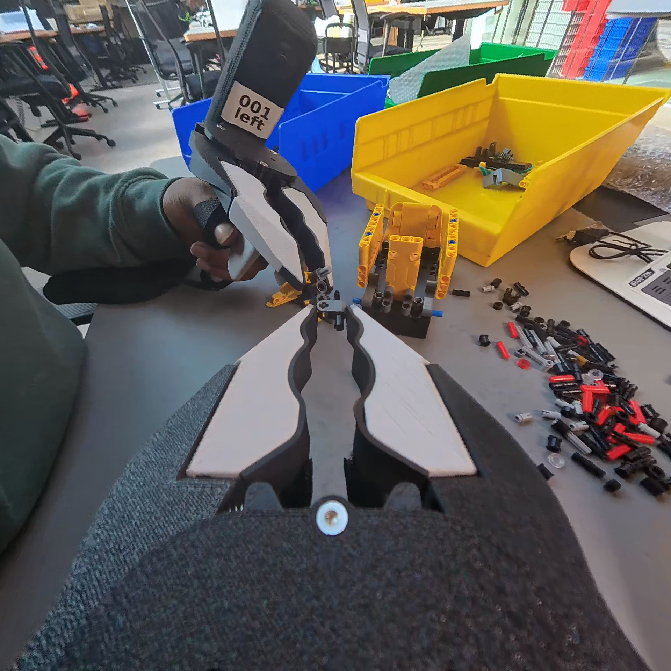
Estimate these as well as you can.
### How far back from the lens is the spot at pixel [588, 525]?
Roughly 15.4 centimeters.

### Between the green sleeve located at [91, 217] and the spot at pixel [550, 379], what's closest to the camera?
The spot at pixel [550, 379] is the nearer one.

### State how much farther from the camera the spot at pixel [453, 178] is than the spot at pixel [297, 220].
22.8 centimeters farther.

### Is the camera closer to the table located at [181, 345] than to the small dark grey connector located at [328, 307]?
nope

### i need the depth for the spot at pixel [376, 26]
299.0 centimeters from the camera.

### Which would the camera see as farther away: the spot at pixel [444, 493] or the spot at pixel [354, 309]?
That's the spot at pixel [354, 309].

